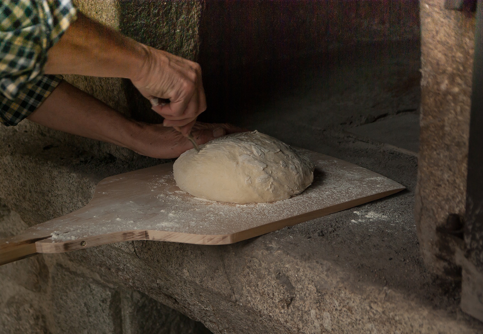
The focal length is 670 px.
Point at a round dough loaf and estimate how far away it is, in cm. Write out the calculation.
Pixel: (243, 169)
Edge pixels: (173, 169), (313, 169)
Apparent size = 313 - 173 = 140 px
Real size ≈ 24.0 cm
Depth = focal length · real size / apparent size = 670 · 24.0 / 140 = 114.9 cm
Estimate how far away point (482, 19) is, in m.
0.807
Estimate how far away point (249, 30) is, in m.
1.432
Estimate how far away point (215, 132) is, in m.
1.296
